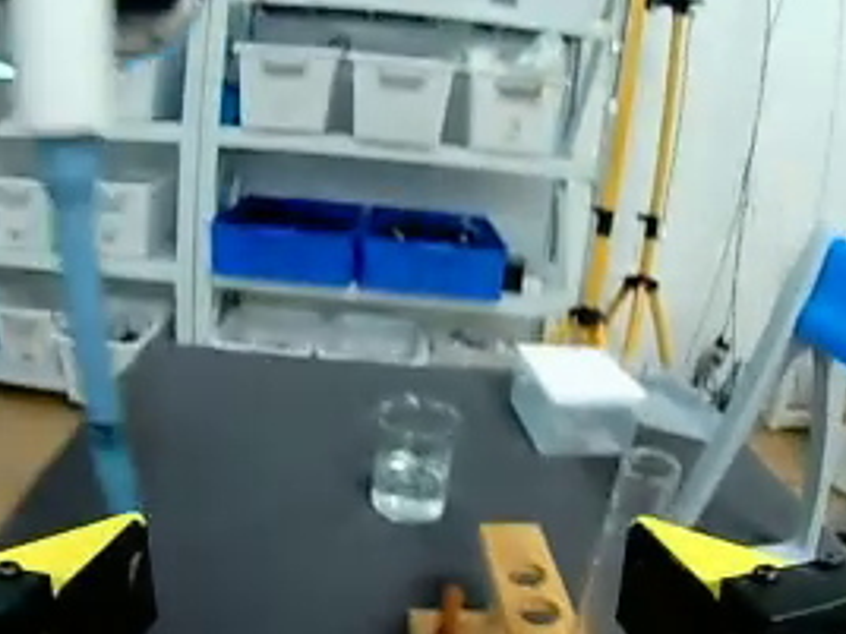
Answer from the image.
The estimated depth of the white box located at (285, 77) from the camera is 1.72 metres.
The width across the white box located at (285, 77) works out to 0.25 metres.
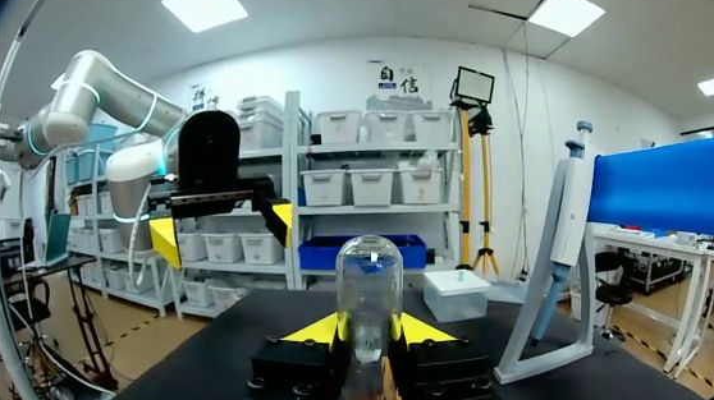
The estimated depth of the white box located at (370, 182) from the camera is 1.69 metres.
